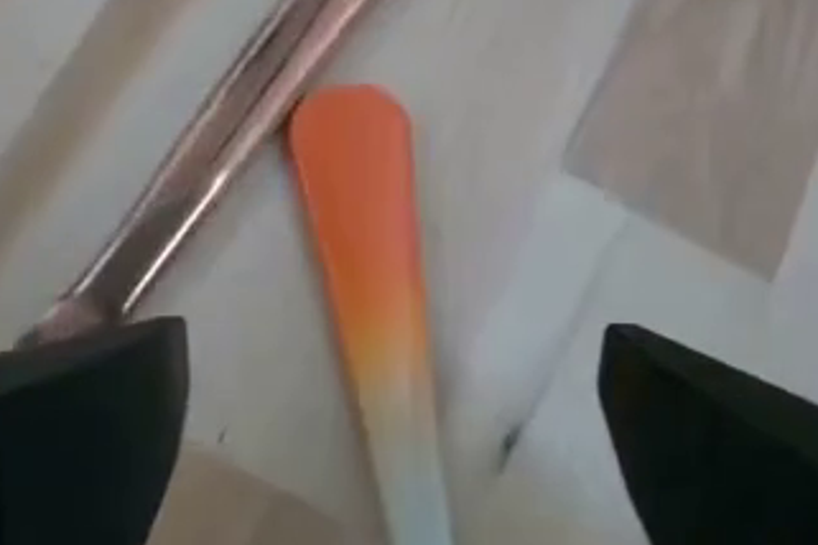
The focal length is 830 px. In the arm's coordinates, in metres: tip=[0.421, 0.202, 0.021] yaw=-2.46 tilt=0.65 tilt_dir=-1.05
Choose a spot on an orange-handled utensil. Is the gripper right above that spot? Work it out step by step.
Orange-handled utensil: at (360, 273)
Spot straight below the gripper: (362, 378)
Error right in the image ≈ 0.000 m
Error up in the image ≈ 0.017 m
Image right, in the arm's axes = (cos(yaw), sin(yaw)) = (cos(-2.46), sin(-2.46)) = (-0.777, -0.630)
Image up, in the arm's axes = (-sin(yaw), cos(yaw)) = (0.630, -0.777)
Move = error right × image right + error up × image up = 0.000 × (-0.777, -0.630) + 0.017 × (0.630, -0.777) = (0.011, -0.013) m
Target = tip + move = (0.421, 0.202) + (0.011, -0.013) = (0.432, 0.189) m
Distance to move = √(0.011² + (-0.013)²) = 0.017 m
Lined up (within 0.02 m)? 0.017 < 0.02, so yes
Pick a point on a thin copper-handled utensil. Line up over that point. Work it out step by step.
Thin copper-handled utensil: at (256, 77)
Spot straight below the gripper: (362, 378)
Error right in the image ≈ -0.018 m
Error up in the image ≈ 0.054 m
Image right, in the arm's axes = (cos(yaw), sin(yaw)) = (cos(-2.46), sin(-2.46)) = (-0.777, -0.630)
Image up, in the arm's axes = (-sin(yaw), cos(yaw)) = (0.630, -0.777)
Move = error right × image right + error up × image up = -0.018 × (-0.777, -0.630) + 0.054 × (0.630, -0.777) = (0.048, -0.031) m
Target = tip + move = (0.421, 0.202) + (0.048, -0.031) = (0.469, 0.171) m
Distance to move = √(0.048² + (-0.031)²) = 0.057 m
Lined up to begin with (within 0.02 m)? 0.057 ≥ 0.02, so no
